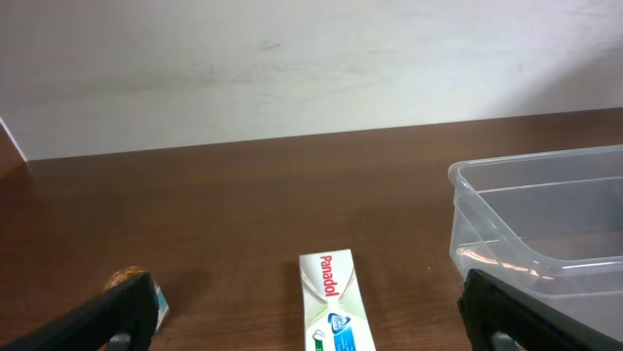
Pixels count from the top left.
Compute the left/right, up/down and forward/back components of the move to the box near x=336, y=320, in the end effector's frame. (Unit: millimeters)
19 mm right; 131 mm down; 96 mm forward.
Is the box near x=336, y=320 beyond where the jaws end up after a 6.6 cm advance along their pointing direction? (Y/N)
Y.
